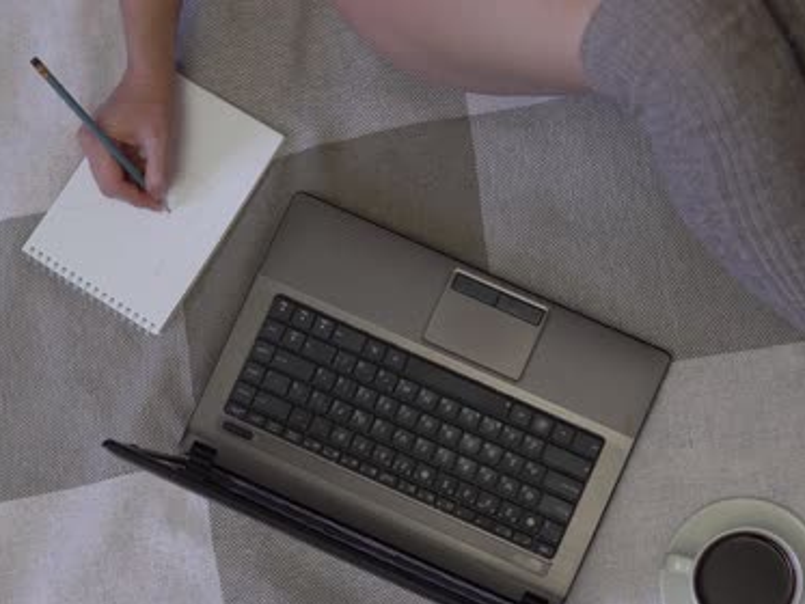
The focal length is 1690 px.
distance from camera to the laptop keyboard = 140 centimetres
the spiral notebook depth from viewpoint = 144 centimetres
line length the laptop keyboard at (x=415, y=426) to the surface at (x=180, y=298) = 23 centimetres
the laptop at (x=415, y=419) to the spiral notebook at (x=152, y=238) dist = 28 centimetres
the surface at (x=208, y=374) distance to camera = 144 centimetres
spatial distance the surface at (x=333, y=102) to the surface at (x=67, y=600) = 48 centimetres
